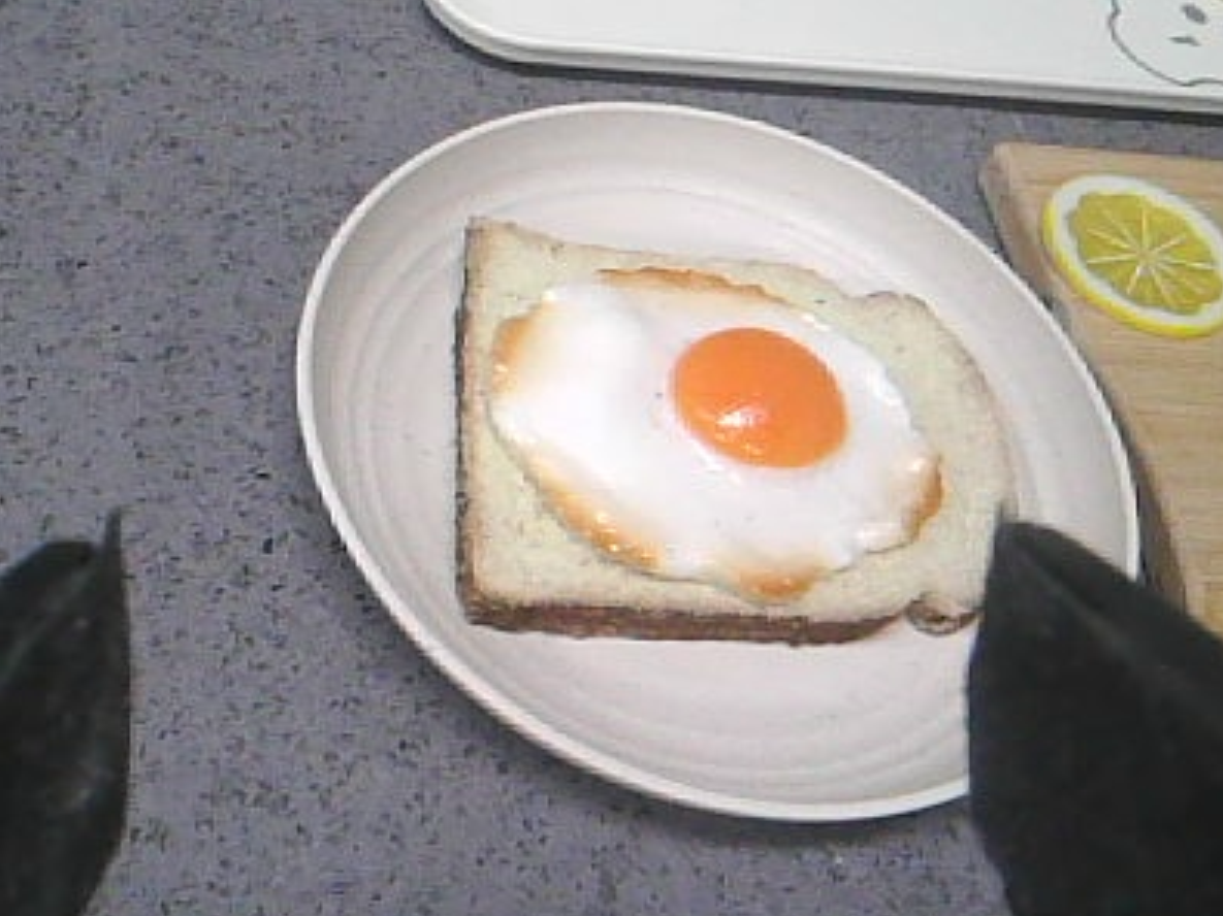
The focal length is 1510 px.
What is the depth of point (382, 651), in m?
0.319
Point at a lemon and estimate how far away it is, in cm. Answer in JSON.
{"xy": [1131, 242], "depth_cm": 43.4}
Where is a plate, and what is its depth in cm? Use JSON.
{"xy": [732, 728], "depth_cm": 32.1}
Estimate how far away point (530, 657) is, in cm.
31.9
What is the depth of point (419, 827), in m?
0.296
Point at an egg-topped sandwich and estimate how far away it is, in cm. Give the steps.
Pixel: (716, 450)
Opposite edges: (460, 423), (1008, 450)
Apparent size = sqrt((1008 - 460)^2 + (450 - 423)^2) = 549 px
Real size: about 13.4 cm
Depth = focal length * real size / apparent size = 1510 * 13.4 / 549 = 36.9 cm
